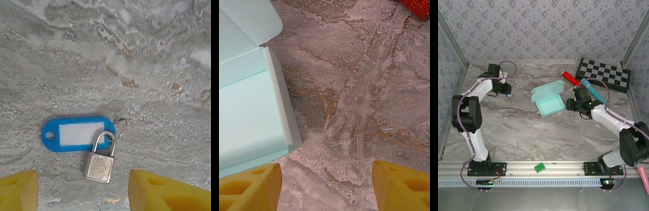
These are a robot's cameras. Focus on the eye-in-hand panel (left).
Operator: Quick one: lateral offset from the jaws to the small padlock @ 100,162?
Robot: Right by 12 millimeters.
Operator: How much more forward travel do the fingers need to be level with the blue key tag @ 77,133?
A: 43 millimeters
B: 62 millimeters
Robot: B
Operator: How far to the side of the end effector does the blue key tag @ 77,133 lie?
Robot: Left by 3 millimeters.
Operator: the depth at the small padlock @ 100,162?
A: 154 millimeters
B: 246 millimeters
Robot: A
